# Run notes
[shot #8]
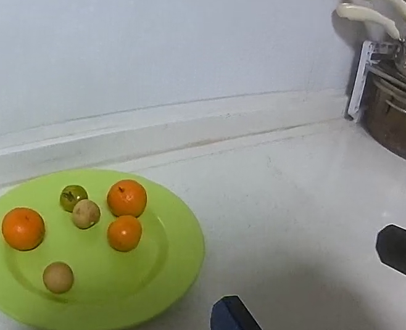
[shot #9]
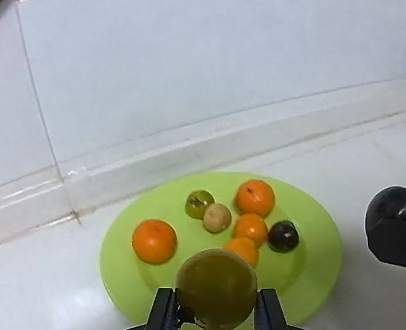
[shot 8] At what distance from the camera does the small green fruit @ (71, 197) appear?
364 mm
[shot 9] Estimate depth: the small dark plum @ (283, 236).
306 mm
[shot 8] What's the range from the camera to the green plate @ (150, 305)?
280 mm
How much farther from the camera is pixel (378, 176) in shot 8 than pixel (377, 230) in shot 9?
438 mm
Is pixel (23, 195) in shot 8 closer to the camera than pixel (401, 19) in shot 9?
yes
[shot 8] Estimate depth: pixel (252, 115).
588 mm
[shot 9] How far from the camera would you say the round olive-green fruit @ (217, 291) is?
108 mm
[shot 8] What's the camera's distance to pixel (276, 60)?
585 mm
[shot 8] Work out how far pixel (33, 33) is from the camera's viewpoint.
356 mm
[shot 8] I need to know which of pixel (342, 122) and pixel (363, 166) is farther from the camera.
pixel (342, 122)
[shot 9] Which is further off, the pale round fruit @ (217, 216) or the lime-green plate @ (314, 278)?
the pale round fruit
